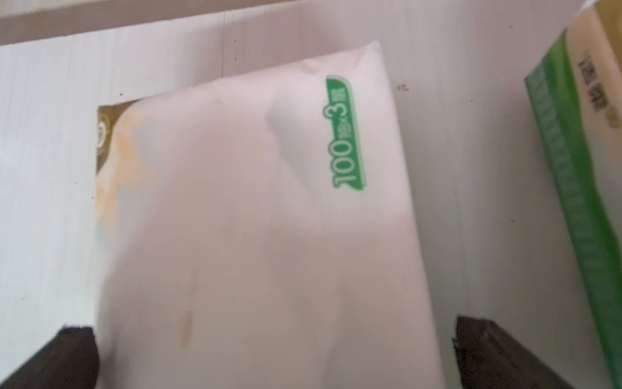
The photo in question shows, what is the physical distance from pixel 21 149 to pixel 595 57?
0.720ft

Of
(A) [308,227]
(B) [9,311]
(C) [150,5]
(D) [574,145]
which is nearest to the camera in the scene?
(A) [308,227]

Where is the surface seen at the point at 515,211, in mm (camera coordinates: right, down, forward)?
(68, 4, 142)

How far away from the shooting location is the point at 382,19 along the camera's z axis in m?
0.158

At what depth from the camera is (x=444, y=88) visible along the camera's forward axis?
0.494ft

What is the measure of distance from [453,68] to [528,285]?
7.3cm

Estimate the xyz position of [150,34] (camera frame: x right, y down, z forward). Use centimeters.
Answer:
(-7.6, -7.1, 17.2)

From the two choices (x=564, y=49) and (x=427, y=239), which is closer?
(x=564, y=49)

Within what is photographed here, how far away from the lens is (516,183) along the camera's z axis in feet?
0.469

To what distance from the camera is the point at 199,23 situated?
16.9 centimetres

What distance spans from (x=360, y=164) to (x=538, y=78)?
0.075 m

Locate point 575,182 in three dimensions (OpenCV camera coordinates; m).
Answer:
(0.074, -0.004, 0.120)

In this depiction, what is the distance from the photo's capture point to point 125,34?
17.4 centimetres

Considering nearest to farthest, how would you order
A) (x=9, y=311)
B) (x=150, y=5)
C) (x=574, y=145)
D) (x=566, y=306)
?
(x=574, y=145) → (x=566, y=306) → (x=9, y=311) → (x=150, y=5)

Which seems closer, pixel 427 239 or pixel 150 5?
pixel 427 239

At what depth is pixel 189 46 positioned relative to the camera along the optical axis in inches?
6.61

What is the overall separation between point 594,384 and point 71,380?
144 millimetres

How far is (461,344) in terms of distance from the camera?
0.105m

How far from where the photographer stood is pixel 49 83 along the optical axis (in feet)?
0.581

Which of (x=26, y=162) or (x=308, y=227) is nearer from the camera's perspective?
(x=308, y=227)

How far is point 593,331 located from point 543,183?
0.043m

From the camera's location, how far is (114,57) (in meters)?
0.173
